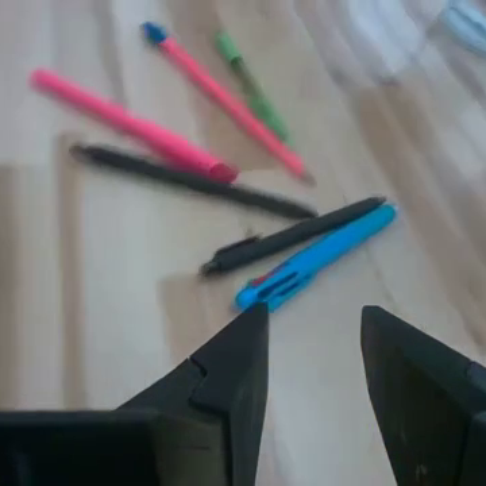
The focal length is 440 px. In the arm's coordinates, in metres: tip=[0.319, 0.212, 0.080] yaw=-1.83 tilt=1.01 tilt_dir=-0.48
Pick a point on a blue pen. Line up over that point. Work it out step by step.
Blue pen: pixel (269, 289)
Where the gripper would land: (220, 418)
Offset right in the image ≈ 0.020 m
Offset up in the image ≈ 0.062 m
Image right, in the arm's axes = (cos(yaw), sin(yaw)) = (cos(-1.83), sin(-1.83)) = (-0.256, -0.967)
Image up, in the arm's axes = (-sin(yaw), cos(yaw)) = (0.967, -0.256)
Move = offset right * image right + offset up * image up = 0.020 * (-0.256, -0.967) + 0.062 * (0.967, -0.256) = (0.055, -0.035) m
Target = tip + move = (0.319, 0.212) + (0.055, -0.035) = (0.374, 0.177) m
Distance to move = sqrt(0.055^2 + (-0.035)^2) = 0.065 m
Lined up before the move (within 0.02 m)? 0.065 >= 0.02, so no
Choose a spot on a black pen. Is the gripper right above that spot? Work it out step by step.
Black pen: pixel (101, 155)
Where the gripper would land: (220, 418)
Offset right in the image ≈ -0.077 m
Offset up in the image ≈ 0.132 m
Image right, in the arm's axes = (cos(yaw), sin(yaw)) = (cos(-1.83), sin(-1.83)) = (-0.256, -0.967)
Image up, in the arm's axes = (-sin(yaw), cos(yaw)) = (0.967, -0.256)
Move = offset right * image right + offset up * image up = -0.077 * (-0.256, -0.967) + 0.132 * (0.967, -0.256) = (0.147, 0.041) m
Target = tip + move = (0.319, 0.212) + (0.147, 0.041) = (0.466, 0.253) m
Distance to move = sqrt(0.147^2 + 0.041^2) = 0.153 m
Lined up (within 0.02 m)? 0.153 >= 0.02, so no
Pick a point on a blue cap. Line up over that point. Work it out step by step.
Blue cap: pixel (155, 34)
Where the gripper would land: (220, 418)
Offset right in the image ≈ -0.069 m
Offset up in the image ≈ 0.267 m
Image right, in the arm's axes = (cos(yaw), sin(yaw)) = (cos(-1.83), sin(-1.83)) = (-0.256, -0.967)
Image up, in the arm's axes = (-sin(yaw), cos(yaw)) = (0.967, -0.256)
Move = offset right * image right + offset up * image up = -0.069 * (-0.256, -0.967) + 0.267 * (0.967, -0.256) = (0.276, -0.002) m
Target = tip + move = (0.319, 0.212) + (0.276, -0.002) = (0.595, 0.210) m
Distance to move = sqrt(0.276^2 + (-0.002)^2) = 0.276 m
Lined up before the move (within 0.02 m)? 0.276 >= 0.02, so no
